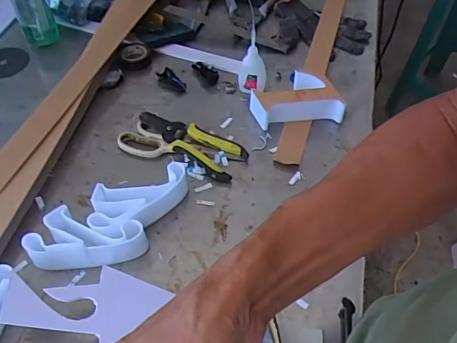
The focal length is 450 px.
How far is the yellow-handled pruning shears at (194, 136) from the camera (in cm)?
67.6
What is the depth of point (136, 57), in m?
0.80
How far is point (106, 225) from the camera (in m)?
0.55
